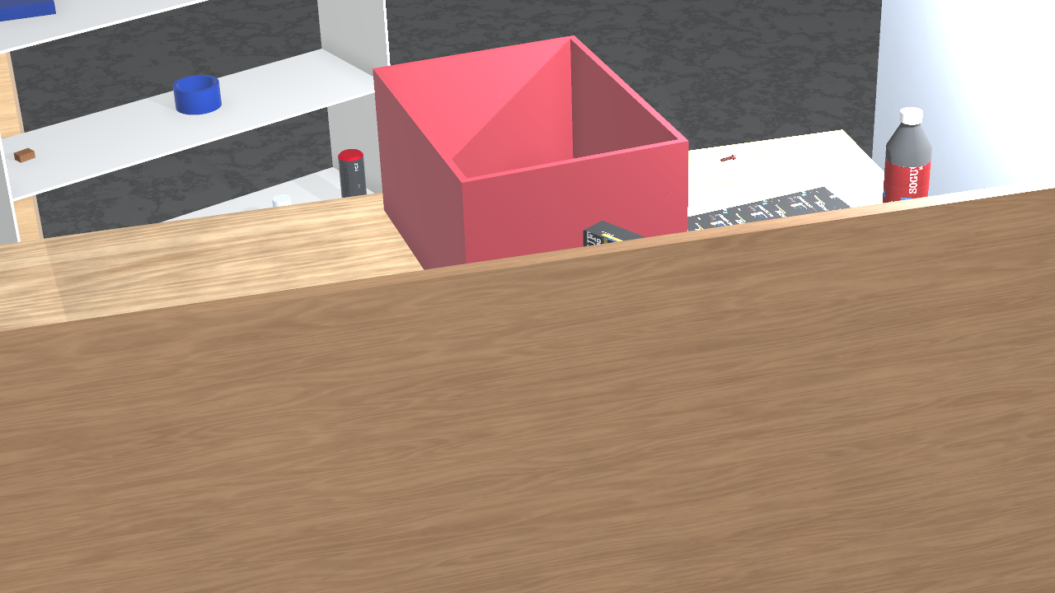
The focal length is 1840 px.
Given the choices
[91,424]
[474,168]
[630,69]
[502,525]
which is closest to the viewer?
[91,424]

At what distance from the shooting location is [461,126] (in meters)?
2.64

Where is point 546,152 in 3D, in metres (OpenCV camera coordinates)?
(0.028, -0.211, 2.708)

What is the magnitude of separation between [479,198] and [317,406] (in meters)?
0.56

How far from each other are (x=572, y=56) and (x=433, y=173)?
38.9 cm

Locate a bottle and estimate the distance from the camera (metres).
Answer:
(907, 159), 2.494 metres

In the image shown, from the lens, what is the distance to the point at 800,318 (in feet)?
6.07

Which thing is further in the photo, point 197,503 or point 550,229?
point 550,229

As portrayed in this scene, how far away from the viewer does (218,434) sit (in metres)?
1.75

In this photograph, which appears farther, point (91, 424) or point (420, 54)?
point (420, 54)

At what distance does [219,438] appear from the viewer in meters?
1.75

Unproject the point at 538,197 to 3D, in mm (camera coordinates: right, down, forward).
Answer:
(14, -123, 2278)

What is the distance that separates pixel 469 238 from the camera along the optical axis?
2.27 m

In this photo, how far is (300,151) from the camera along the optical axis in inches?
190.53

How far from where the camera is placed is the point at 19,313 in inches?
95.94

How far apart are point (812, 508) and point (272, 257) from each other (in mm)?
922

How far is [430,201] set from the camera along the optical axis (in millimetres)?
2396

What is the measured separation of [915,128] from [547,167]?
1.813 ft
